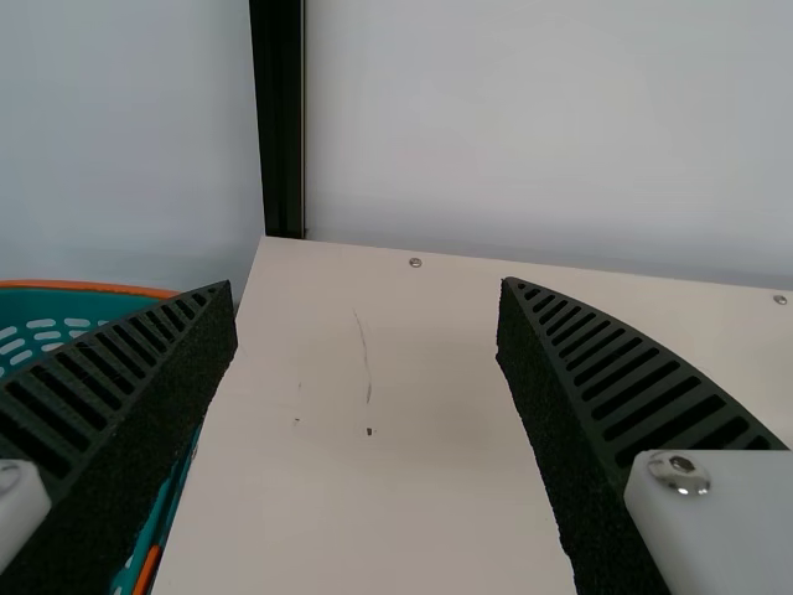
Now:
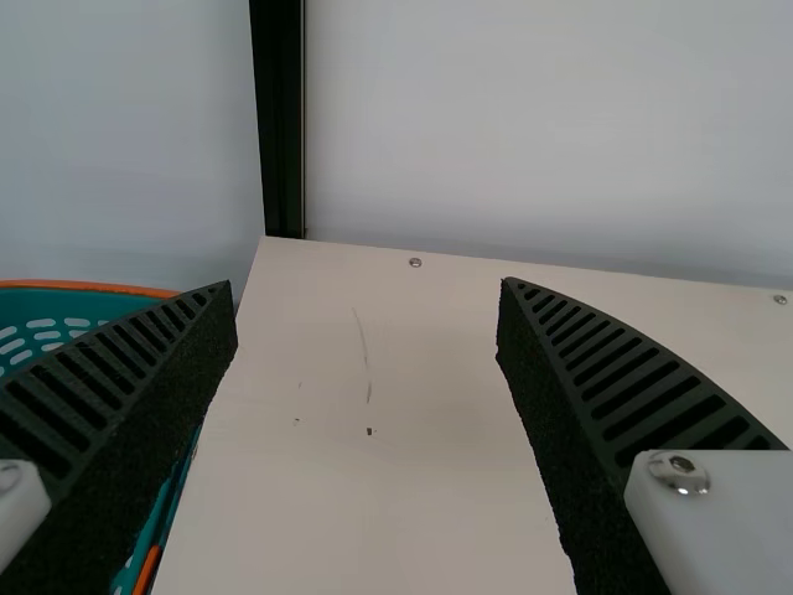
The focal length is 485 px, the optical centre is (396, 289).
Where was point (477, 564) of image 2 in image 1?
[477, 566]
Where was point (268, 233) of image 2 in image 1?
[268, 233]
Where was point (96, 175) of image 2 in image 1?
[95, 175]
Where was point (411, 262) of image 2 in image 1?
[412, 262]
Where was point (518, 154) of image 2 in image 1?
[519, 154]
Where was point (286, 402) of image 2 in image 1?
[286, 402]
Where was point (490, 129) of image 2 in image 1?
[490, 129]
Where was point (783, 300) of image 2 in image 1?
[783, 300]
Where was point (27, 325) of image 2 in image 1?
[27, 325]
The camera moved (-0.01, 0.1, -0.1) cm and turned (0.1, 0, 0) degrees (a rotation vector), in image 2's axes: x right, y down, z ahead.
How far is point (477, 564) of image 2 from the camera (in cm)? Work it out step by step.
Same point in image 1: (477, 566)
Lens distortion: small
Without the rotation = (477, 566) rotated by (-0.1, 0, 0) degrees = (477, 567)
Disparity in y = 567 - 564 = 3 px, too small to triangulate
Depth by eye ≈ 34.1 cm
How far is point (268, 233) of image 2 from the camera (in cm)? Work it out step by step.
Same point in image 1: (268, 233)
Lens distortion: small
Without the rotation = (268, 233) rotated by (-0.1, 0, 0) degrees = (268, 234)
Disparity in y = 234 - 233 = 1 px, too small to triangulate
Depth by eye ≈ 55.6 cm
